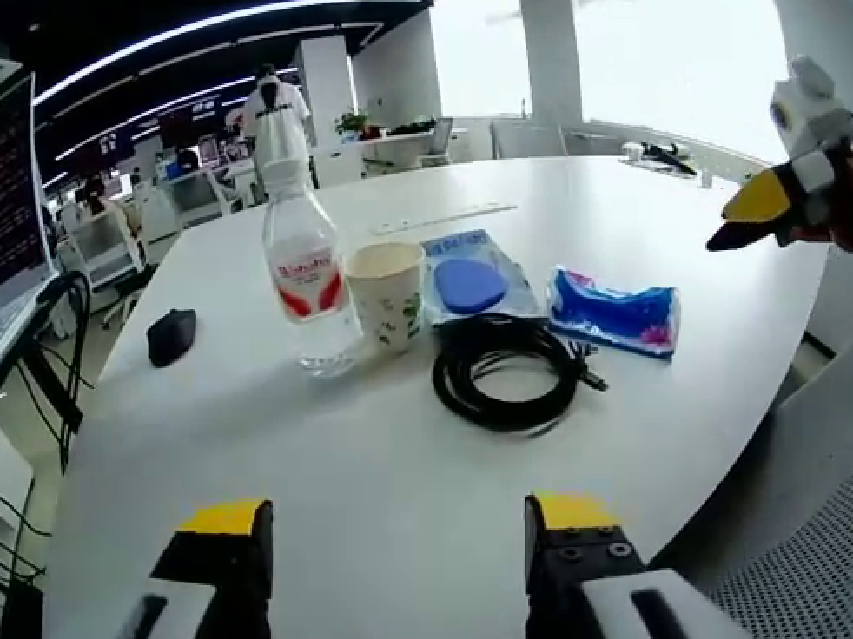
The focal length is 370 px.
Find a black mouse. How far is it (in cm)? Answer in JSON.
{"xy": [171, 334], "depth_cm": 35.7}
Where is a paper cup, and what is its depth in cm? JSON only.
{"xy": [383, 294], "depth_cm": 27.7}
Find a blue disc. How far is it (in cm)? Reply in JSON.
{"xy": [468, 285], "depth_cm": 38.8}
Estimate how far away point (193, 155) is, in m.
2.14
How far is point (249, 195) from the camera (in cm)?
282.8
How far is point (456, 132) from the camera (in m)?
3.37
